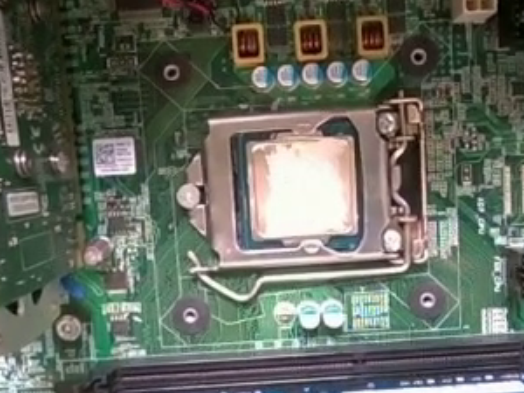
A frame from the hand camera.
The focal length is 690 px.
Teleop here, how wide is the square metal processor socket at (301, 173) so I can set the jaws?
approx. 3.2 cm
